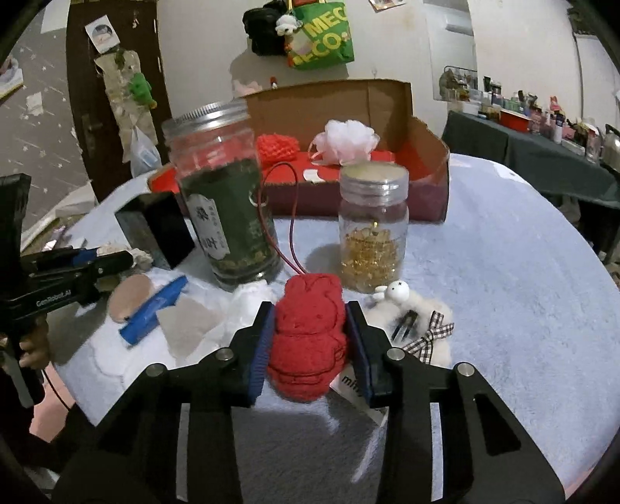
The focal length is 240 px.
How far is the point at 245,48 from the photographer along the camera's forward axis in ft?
3.391

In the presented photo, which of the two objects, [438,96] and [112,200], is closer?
[112,200]

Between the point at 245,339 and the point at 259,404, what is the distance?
0.046 metres

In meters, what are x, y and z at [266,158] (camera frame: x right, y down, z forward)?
(-0.067, -0.145, 0.368)

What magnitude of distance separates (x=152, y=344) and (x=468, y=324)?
0.210 meters

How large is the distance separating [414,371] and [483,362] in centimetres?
7.4

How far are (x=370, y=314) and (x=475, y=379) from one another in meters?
0.077

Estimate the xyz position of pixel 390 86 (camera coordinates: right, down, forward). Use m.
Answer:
(0.145, -0.283, 0.332)

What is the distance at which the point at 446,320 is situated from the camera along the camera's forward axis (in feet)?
0.369

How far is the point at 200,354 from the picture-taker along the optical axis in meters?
0.126

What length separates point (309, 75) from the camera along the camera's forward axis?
3.596 ft

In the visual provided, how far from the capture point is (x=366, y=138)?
323 mm

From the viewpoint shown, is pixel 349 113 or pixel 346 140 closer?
pixel 346 140

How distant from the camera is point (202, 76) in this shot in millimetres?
1177

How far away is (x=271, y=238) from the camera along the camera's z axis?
0.165m

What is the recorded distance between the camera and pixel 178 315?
132mm

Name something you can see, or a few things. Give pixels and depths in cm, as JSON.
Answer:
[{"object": "red knitted toy", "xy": [308, 333], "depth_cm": 10.3}]

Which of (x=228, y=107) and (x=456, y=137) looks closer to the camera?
(x=228, y=107)
